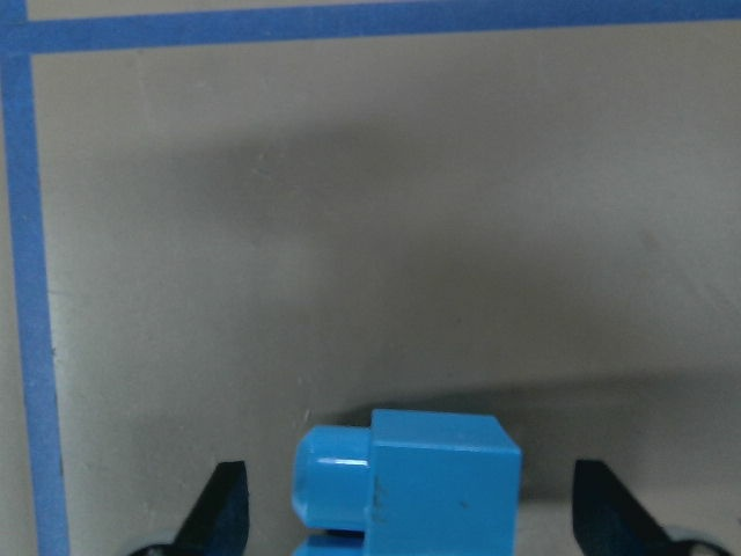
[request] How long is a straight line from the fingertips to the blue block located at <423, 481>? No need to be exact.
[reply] 3 cm
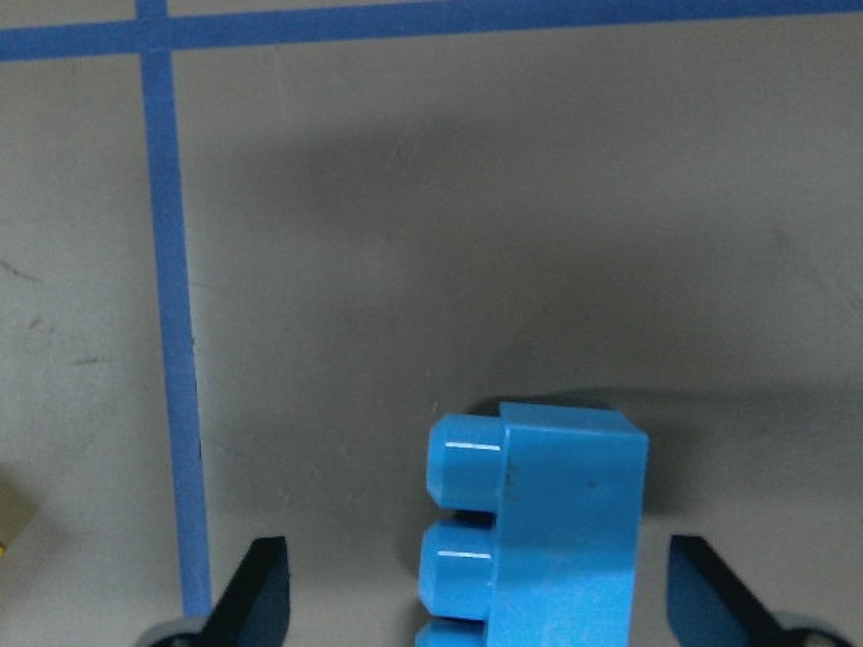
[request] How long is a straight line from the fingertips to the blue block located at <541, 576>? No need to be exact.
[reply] 2 cm
